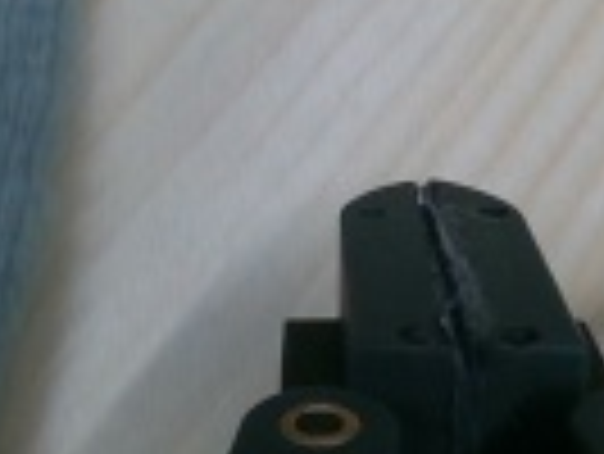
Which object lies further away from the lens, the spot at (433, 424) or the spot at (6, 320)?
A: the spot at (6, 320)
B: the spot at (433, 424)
A: the spot at (6, 320)
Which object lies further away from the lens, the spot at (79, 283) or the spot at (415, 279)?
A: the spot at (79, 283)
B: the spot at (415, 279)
A: the spot at (79, 283)
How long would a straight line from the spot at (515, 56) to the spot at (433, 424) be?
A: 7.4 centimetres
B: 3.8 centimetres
A: 7.4 centimetres
